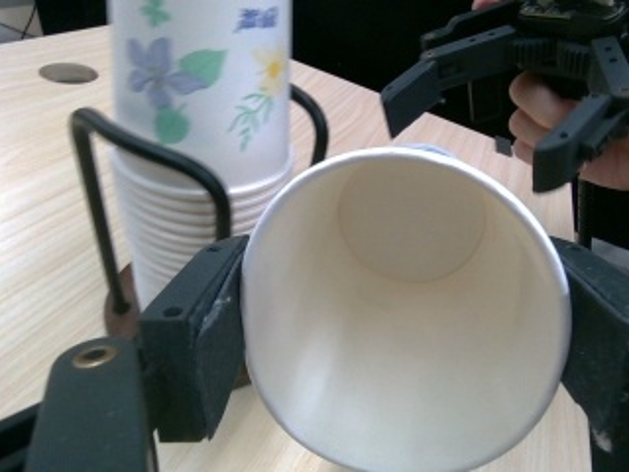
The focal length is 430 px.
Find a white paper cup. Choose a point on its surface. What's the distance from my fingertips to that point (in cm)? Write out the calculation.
Where the fingertips would meet: at (384, 264), depth ≈ 11.4 cm
White paper cup: at (407, 311), depth ≈ 12.8 cm
Forward = object depth − fingertip depth = 12.8 − 11.4 = 1.4 cm
Right of the fingertips ≈ 0.8 cm
Down from the fingertips ≈ 1.5 cm
Straight-line distance = √(forward² + right² + down²) = √(1.4² + 0.8² + 1.5²) = 2.2 cm
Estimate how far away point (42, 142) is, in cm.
32.9
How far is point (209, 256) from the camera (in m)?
0.087
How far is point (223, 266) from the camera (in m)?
0.083
